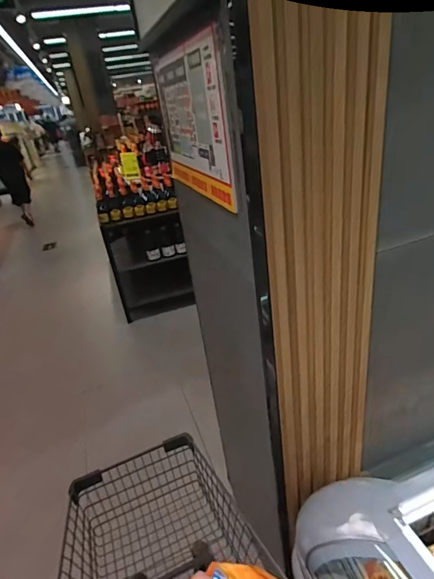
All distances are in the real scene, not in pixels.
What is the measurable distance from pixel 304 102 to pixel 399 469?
0.898 metres

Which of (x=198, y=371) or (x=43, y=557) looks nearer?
(x=43, y=557)

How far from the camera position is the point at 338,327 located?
2.272 feet

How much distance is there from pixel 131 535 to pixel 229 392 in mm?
517

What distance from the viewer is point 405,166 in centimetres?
80.2

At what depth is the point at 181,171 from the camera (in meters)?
0.867

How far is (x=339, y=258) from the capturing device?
0.630 m

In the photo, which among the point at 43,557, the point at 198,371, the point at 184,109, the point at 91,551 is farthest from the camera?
the point at 198,371

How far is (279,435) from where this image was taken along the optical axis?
774 millimetres

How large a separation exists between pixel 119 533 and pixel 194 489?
0.248 m

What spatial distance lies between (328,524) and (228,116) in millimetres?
788

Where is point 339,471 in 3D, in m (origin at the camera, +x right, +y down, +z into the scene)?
(0.291, 0.432, 0.880)

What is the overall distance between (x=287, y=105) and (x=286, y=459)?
0.690m

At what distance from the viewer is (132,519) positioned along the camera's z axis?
1123 millimetres

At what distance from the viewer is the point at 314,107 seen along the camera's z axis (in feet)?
1.693

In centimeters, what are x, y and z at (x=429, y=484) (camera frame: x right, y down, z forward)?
(42.3, 38.7, 73.5)

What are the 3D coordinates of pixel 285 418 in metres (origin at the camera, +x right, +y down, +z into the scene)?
(0.138, 0.262, 0.748)

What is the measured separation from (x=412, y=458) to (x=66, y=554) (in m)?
0.873

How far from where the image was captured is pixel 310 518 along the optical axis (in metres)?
0.788

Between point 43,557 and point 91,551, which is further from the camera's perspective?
point 43,557

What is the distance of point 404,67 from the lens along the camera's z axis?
2.379ft

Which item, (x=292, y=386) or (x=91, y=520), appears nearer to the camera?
(x=292, y=386)

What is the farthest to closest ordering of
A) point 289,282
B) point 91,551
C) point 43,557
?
point 43,557
point 91,551
point 289,282
